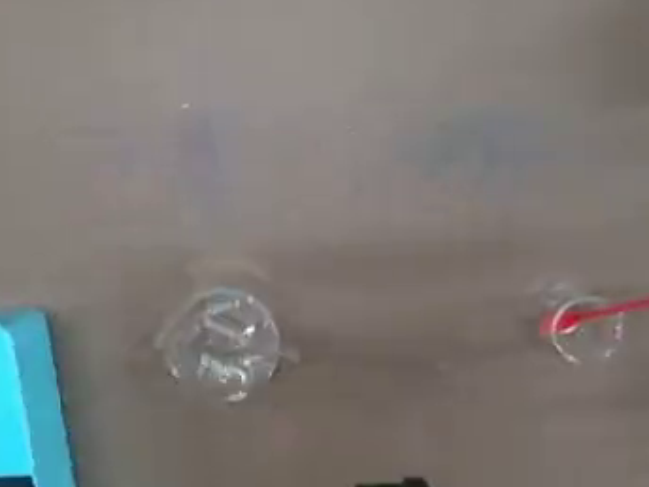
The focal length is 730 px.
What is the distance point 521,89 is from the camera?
0.577m

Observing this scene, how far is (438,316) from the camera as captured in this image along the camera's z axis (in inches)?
23.46

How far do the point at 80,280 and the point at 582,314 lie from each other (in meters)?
0.401

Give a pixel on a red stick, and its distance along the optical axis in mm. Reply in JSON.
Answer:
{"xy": [636, 306], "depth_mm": 601}

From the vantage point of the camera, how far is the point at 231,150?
56.9 cm

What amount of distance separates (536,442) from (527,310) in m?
0.112

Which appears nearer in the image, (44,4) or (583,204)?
(44,4)

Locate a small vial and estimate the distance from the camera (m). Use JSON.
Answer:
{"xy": [582, 333], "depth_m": 0.601}

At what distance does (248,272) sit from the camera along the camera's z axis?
1.908ft

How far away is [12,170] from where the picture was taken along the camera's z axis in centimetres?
56.0

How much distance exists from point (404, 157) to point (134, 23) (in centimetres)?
23.2

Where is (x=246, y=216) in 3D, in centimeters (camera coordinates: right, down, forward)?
(-6.3, -2.1, 57.6)

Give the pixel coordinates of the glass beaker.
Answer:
(221, 344)

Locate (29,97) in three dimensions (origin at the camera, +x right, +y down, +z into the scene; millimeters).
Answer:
(-231, -115, 554)

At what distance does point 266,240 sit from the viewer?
1.901ft

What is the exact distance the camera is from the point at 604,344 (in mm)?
606

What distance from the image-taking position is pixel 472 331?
59.9cm

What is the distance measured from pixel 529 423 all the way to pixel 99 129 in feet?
1.379
